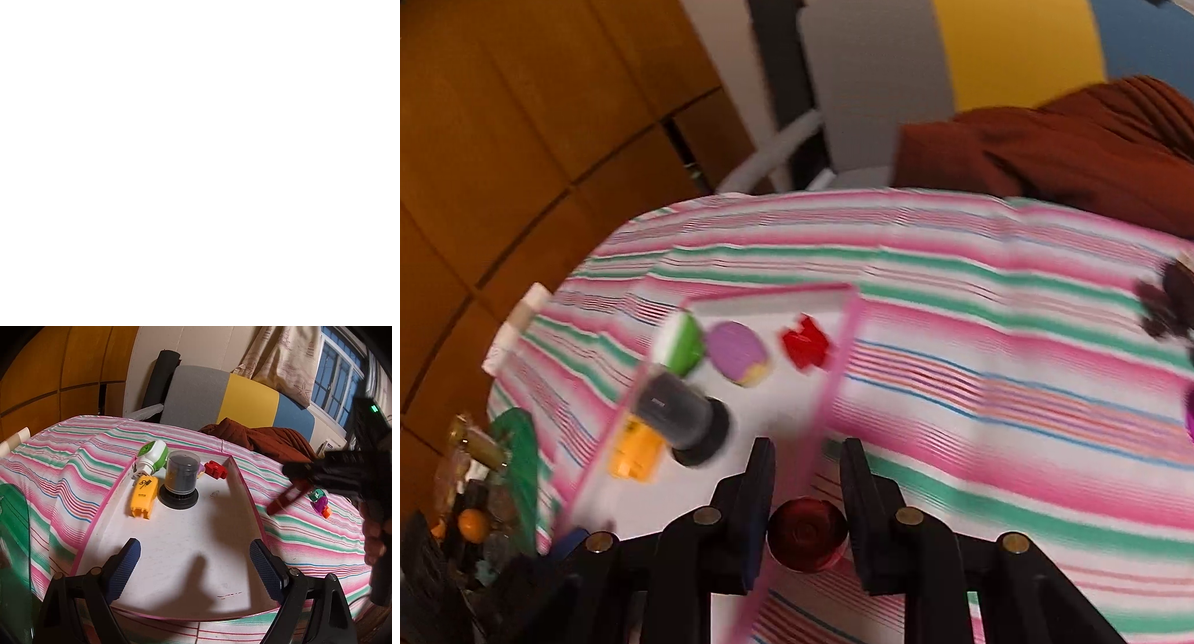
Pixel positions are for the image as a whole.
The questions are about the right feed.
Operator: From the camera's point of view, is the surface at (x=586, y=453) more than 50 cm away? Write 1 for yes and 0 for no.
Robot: 0
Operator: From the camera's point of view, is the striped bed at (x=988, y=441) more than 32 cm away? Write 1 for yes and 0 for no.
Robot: 0
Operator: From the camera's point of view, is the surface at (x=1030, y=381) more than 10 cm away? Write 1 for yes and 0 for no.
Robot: 1
